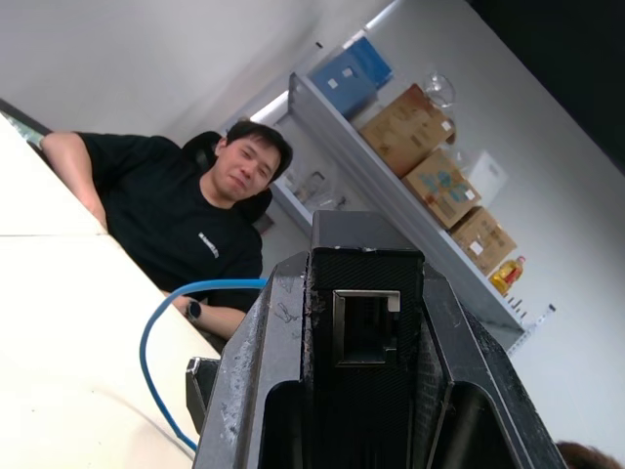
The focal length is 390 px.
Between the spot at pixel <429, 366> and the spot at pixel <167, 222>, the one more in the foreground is the spot at pixel <429, 366>.
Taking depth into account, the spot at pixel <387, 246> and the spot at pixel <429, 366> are 0.9 inches apart.
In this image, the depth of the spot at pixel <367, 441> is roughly 2.8 inches.
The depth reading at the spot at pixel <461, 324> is 2.8 inches.
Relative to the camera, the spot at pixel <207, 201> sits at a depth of 40.0 inches.
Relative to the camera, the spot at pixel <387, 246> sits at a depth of 2.8 inches.
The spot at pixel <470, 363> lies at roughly 2.4 inches from the camera.
